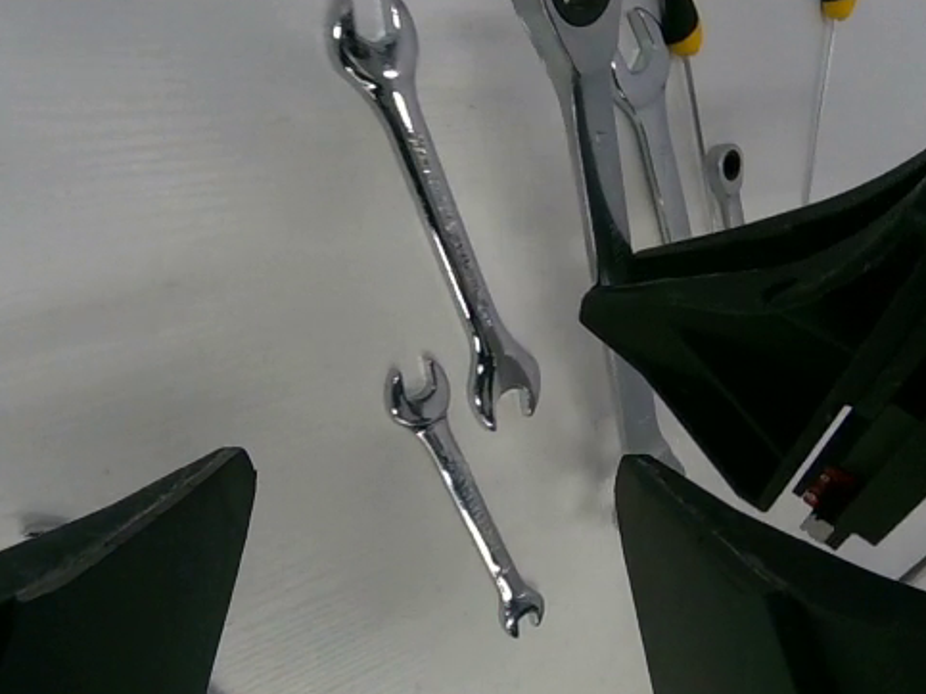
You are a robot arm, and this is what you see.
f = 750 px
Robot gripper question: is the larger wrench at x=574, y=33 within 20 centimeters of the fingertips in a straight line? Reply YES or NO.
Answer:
YES
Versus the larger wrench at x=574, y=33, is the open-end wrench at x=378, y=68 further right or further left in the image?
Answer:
left
